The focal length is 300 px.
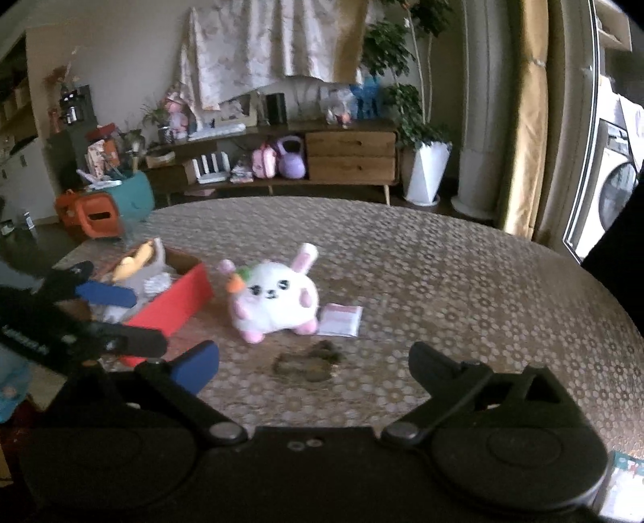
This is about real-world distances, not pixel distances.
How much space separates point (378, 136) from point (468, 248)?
3.986 feet

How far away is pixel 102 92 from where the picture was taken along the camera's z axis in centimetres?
176.1

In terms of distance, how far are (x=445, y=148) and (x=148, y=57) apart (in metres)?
2.232

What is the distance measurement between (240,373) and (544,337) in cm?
41.1

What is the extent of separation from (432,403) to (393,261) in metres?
0.442

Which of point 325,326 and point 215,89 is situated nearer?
point 325,326

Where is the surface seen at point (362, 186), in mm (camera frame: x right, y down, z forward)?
(299, -569, 1847)

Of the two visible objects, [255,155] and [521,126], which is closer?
[521,126]

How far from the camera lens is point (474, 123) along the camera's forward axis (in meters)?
1.308

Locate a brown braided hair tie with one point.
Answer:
(306, 366)

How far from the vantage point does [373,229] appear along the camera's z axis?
58.1 cm

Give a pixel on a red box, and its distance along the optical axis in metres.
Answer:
[177, 308], 0.393 metres

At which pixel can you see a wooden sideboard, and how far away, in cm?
(350, 157), 159.5 cm

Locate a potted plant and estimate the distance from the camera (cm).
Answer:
(423, 173), 157.4 cm

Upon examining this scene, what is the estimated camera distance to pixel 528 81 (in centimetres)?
90.4

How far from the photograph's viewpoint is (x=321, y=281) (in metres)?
0.466

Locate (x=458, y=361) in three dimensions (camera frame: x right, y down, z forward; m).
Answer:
(0.172, 0.104, 0.322)

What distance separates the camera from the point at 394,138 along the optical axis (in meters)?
1.480

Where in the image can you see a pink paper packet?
[340, 320]

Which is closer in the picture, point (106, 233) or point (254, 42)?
point (106, 233)

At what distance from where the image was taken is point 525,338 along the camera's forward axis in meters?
0.330

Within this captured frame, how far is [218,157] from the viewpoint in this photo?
189.1cm
